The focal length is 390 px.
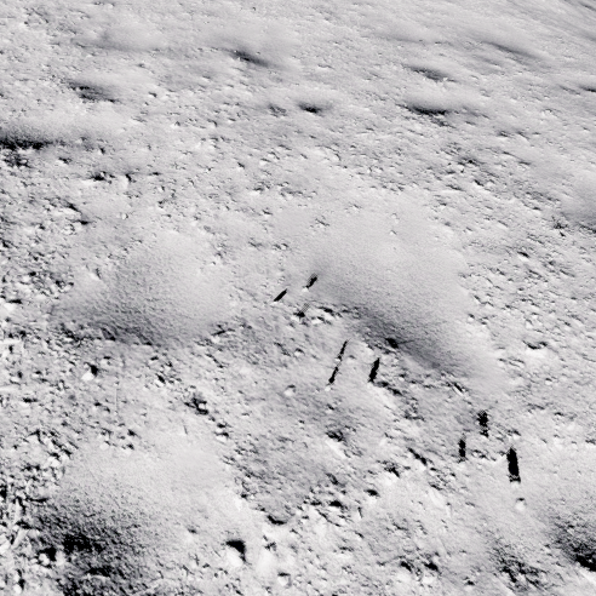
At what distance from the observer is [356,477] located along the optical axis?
2.01 meters

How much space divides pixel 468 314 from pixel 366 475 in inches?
52.5

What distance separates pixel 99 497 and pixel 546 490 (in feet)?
7.39

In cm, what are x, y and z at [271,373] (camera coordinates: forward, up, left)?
(230, -44, 15)

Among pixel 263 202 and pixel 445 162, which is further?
pixel 445 162

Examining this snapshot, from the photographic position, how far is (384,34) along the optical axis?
5.77 m

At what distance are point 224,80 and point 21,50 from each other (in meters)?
2.37

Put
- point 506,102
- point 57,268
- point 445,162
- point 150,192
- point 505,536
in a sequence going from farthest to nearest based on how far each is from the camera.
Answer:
point 506,102, point 445,162, point 150,192, point 57,268, point 505,536

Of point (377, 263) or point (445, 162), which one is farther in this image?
point (445, 162)

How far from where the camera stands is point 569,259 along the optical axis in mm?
3097

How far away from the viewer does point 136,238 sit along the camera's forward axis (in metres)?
2.82

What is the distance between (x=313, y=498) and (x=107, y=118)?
377 cm

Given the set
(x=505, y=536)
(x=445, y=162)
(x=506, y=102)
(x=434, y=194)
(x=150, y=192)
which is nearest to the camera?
(x=505, y=536)

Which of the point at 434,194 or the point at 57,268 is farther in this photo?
the point at 434,194

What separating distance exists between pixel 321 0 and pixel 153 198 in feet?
18.6

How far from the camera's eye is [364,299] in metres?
2.69

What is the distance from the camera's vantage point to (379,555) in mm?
1828

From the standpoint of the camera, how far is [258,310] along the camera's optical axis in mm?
2552

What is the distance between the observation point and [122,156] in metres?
3.35

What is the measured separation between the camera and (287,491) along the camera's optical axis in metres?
1.95

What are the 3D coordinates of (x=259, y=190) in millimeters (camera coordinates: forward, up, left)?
(3258, 911, 321)

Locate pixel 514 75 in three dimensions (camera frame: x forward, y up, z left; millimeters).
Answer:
(5263, 3096, -3009)

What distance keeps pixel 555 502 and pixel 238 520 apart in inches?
64.0
